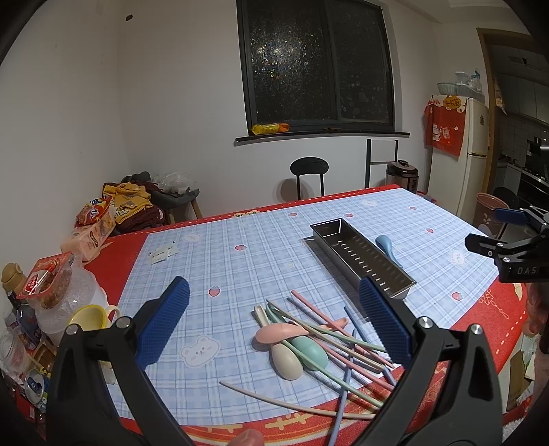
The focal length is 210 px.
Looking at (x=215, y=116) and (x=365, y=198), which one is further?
(x=215, y=116)

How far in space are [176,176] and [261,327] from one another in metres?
1.024

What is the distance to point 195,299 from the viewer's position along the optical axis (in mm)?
385

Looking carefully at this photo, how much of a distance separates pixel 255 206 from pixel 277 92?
2.817 ft

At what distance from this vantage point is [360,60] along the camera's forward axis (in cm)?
133.6

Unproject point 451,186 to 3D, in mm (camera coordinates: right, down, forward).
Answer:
(1652, -309, 1438)

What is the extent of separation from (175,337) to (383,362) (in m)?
0.340

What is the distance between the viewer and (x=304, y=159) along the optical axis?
1.308 metres

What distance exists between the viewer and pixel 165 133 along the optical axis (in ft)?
3.769

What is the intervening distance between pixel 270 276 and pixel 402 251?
0.333 metres

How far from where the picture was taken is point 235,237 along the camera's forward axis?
58.6 cm

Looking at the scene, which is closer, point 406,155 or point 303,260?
point 303,260

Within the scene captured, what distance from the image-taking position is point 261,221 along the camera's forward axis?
65.9cm

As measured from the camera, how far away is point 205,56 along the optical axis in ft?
3.295

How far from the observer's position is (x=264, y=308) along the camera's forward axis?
14.11 inches

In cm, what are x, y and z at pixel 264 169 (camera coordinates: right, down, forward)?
(-7.0, -34.5, 143.7)

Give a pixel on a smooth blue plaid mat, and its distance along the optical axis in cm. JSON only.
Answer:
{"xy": [240, 261], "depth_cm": 49.2}

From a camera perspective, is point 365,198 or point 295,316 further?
point 365,198
